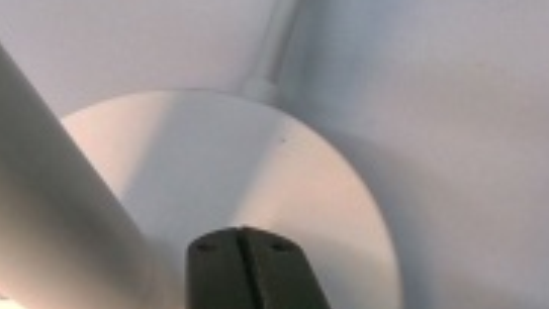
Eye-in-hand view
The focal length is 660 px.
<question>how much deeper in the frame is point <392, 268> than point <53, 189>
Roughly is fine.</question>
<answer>Roughly 0.04 meters.</answer>
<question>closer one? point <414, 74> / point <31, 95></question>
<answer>Should be point <31, 95>.</answer>
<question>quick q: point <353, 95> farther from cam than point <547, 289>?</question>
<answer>yes</answer>
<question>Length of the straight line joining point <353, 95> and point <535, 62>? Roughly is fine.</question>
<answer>Straight line: 0.04 meters.</answer>
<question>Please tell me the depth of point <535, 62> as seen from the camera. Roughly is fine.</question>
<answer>Depth: 0.17 meters.</answer>
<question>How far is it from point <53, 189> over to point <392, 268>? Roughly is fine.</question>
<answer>They're about 0.07 meters apart.</answer>
